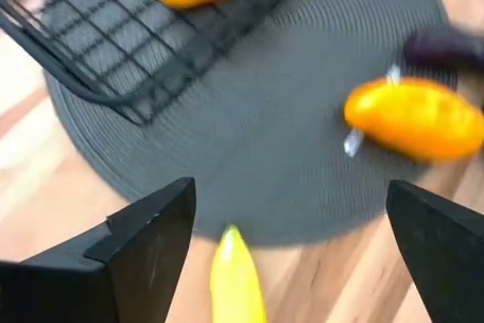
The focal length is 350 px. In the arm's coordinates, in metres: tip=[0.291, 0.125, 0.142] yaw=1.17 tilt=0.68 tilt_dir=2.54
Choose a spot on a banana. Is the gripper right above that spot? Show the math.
Banana: pixel (235, 281)
Going straight down, the gripper lands at: (250, 226)
Offset right in the picture ≈ -0.012 m
Offset up in the picture ≈ -0.036 m
Picture right, in the arm's axes = (cos(yaw), sin(yaw)) = (cos(1.17), sin(1.17)) = (0.390, 0.921)
Picture up, in the arm's axes = (-sin(yaw), cos(yaw)) = (-0.921, 0.390)
Move = offset right × picture right + offset up × picture up = -0.012 × (0.390, 0.921) + (-0.036) × (-0.921, 0.390) = (0.028, -0.025) m
Target = tip + move = (0.291, 0.125) + (0.028, -0.025) = (0.319, 0.100) m
Distance to move = √(0.028² + (-0.025)²) = 0.038 m
Lined up (within 0.02 m)? 0.038 ≥ 0.02, so no
